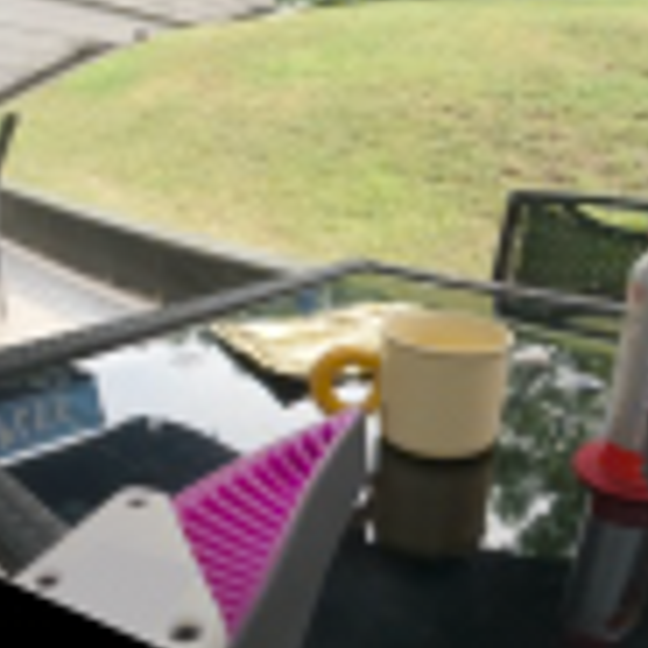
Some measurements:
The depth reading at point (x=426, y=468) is 0.403 m.
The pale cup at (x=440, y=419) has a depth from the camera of 0.399 m.
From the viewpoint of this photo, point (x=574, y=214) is 1.080 m away.
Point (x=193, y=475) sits 0.374 m from the camera.
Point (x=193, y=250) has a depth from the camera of 3.005 m.
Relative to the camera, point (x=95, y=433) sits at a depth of 0.401 m.
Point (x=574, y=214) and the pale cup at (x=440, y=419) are 0.830 m apart.
